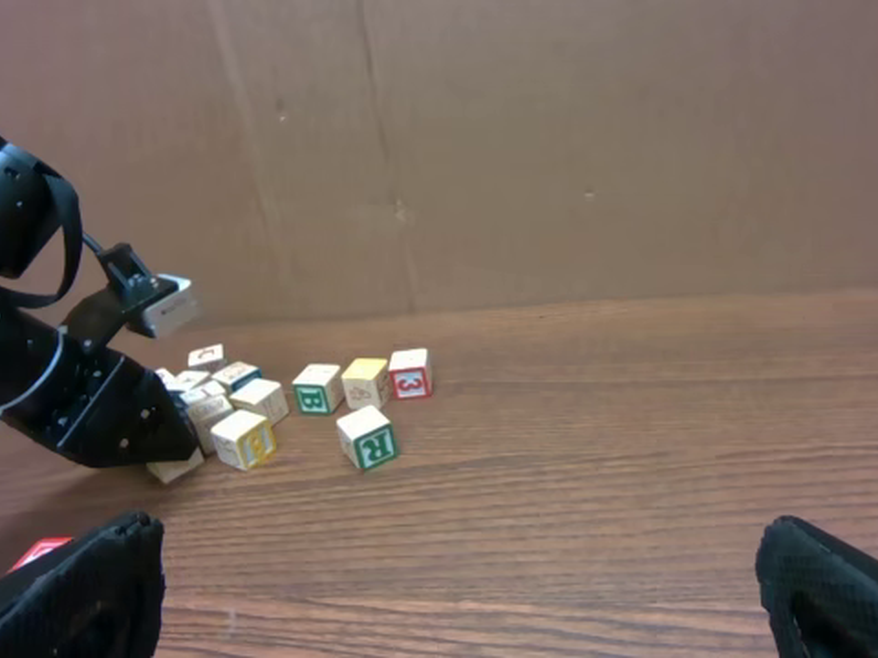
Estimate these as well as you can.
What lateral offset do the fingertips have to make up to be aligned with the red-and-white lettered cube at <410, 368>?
5.5 centimeters to the left

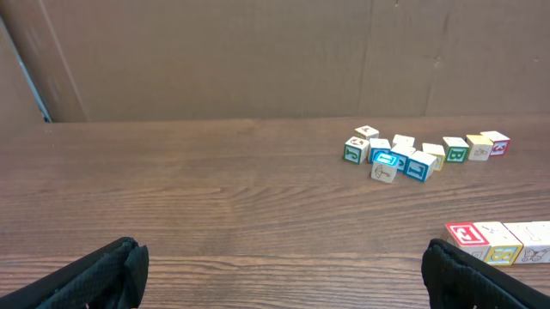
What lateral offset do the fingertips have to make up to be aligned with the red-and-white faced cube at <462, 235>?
18.3 centimeters to the right

